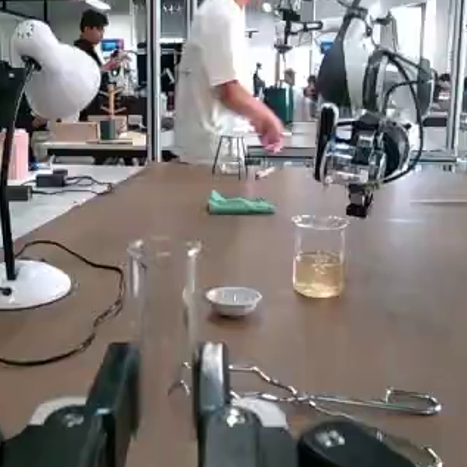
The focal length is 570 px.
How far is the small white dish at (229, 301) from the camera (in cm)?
67.5
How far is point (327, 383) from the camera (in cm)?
53.7
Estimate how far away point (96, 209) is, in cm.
130.3
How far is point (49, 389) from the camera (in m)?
0.53
